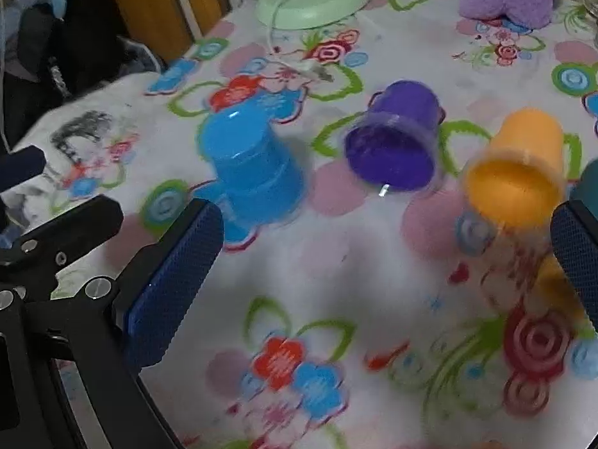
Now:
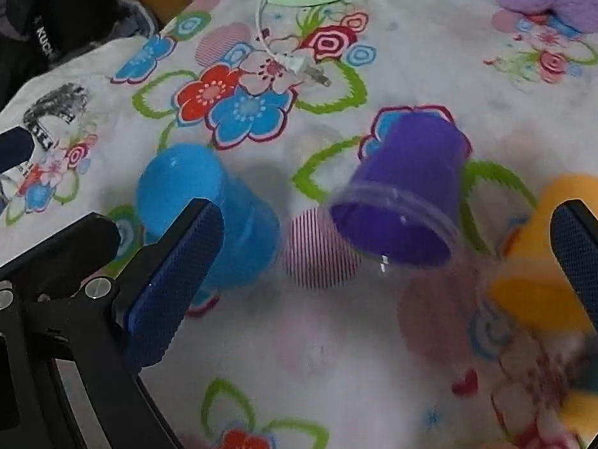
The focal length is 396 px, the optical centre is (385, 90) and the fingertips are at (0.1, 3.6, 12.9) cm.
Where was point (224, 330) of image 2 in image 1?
[262, 257]
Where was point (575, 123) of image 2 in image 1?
[527, 91]
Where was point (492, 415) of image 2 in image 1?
[485, 299]
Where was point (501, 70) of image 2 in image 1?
[465, 60]
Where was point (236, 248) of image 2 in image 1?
[271, 193]
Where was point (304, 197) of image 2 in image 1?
[321, 155]
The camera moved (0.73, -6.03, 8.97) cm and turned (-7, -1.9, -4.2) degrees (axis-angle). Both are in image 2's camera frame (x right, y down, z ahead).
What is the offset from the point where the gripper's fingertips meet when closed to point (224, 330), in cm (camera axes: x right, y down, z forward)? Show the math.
Match in image 1: (262, 257)
Lens distortion: too large to triangulate
Depth ~ 19.2 cm
Right of the camera ~ -9.7 cm
Down from the camera ~ 14.4 cm
Offset = (right, down, depth) - fingertips = (-9.7, 14.4, 19.2) - (0.1, 3.6, 12.9) = (-9.8, 10.8, 6.3) cm
Between the fingers? no
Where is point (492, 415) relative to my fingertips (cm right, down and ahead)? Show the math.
Match in image 1: (485, 299)
Lens distortion: too large to triangulate
Depth ~ 15.1 cm
Right of the camera ~ 5.6 cm
Down from the camera ~ 17.2 cm
Offset = (right, down, depth) - fingertips = (5.6, 17.2, 15.1) - (0.1, 3.6, 12.9) = (5.5, 13.6, 2.2) cm
Between the fingers? no
